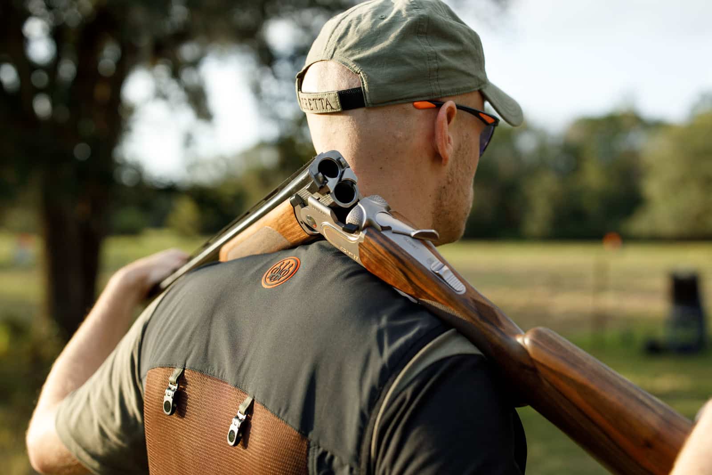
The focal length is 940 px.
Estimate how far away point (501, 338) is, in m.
1.008
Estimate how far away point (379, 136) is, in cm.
112.1
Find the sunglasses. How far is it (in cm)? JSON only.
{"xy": [474, 111], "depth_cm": 117.6}
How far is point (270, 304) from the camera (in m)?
1.071
